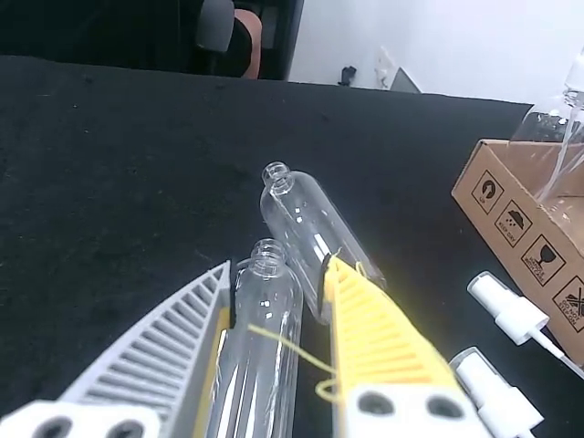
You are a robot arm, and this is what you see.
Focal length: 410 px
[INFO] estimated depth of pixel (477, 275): 10.9 in.
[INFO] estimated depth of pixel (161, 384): 3.4 in.
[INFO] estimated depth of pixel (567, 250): 9.3 in.
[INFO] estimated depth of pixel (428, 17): 51.4 in.
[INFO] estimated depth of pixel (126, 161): 11.8 in.
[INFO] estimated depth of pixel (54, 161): 11.3 in.
